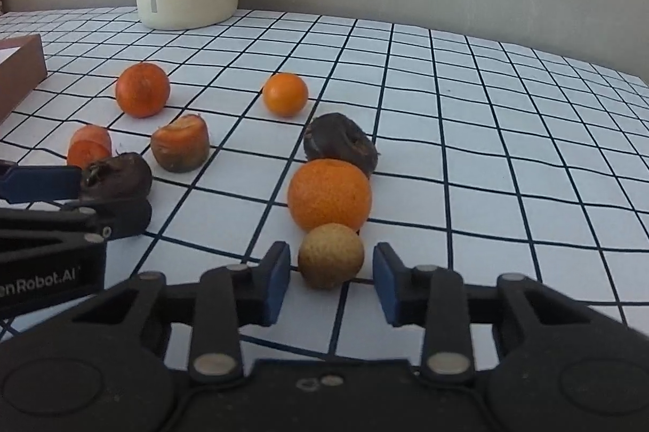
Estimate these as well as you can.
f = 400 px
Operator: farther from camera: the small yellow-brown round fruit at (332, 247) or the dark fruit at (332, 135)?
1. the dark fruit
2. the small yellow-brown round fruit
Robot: 1
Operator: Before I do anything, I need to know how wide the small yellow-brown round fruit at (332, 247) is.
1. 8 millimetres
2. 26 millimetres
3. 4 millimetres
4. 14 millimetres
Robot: 2
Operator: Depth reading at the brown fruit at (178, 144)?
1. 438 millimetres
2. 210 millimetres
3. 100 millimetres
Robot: 2
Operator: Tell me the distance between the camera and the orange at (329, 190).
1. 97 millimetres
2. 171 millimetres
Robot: 2
